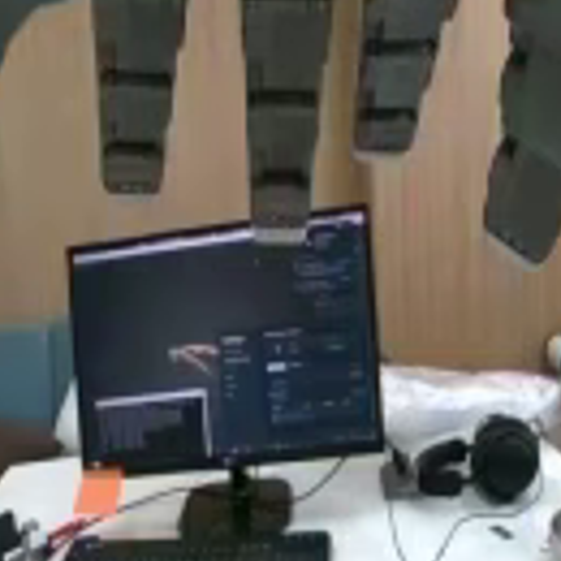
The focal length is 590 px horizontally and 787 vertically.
what's the real distance the surface at (386, 481) to the surface at (217, 390)
Measure in m.
0.35

depth from camera for the surface at (554, 317)
Measure in m.
2.97

Tell me how far into the scene the surface at (295, 442) sits, measured from the camera. Measure in m.
1.04

